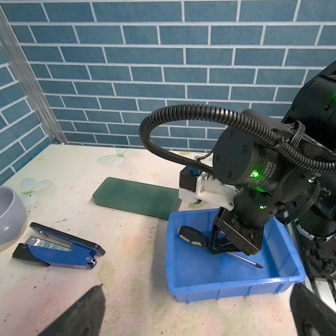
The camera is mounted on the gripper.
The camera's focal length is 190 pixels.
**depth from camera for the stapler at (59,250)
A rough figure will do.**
35 cm

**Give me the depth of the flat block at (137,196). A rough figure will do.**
44 cm

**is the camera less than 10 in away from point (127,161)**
No

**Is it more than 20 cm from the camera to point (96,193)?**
Yes

